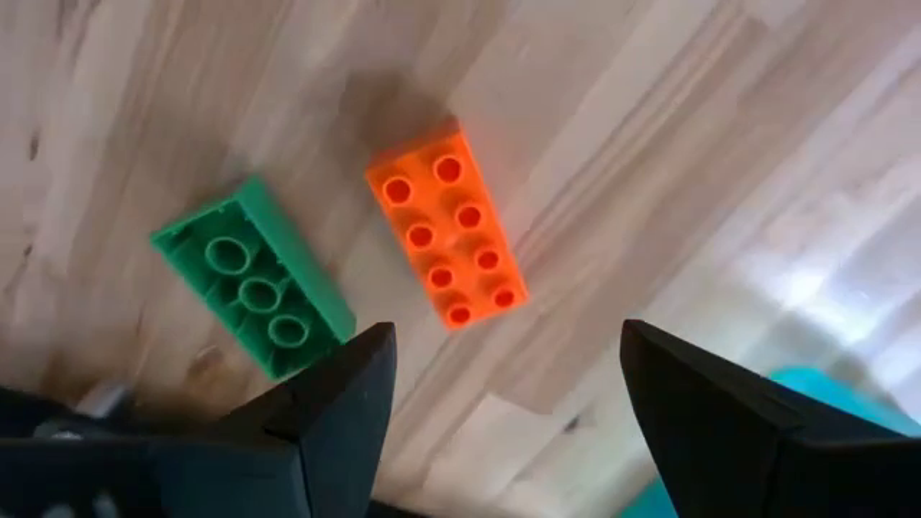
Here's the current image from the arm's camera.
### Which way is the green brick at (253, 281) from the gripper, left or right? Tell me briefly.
Left, that's it.

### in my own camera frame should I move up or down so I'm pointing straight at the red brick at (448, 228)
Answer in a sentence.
It's up.

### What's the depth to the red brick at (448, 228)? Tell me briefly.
Estimated at 14.1 cm.

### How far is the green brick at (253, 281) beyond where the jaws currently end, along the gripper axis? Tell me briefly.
4.3 cm along the approach axis.

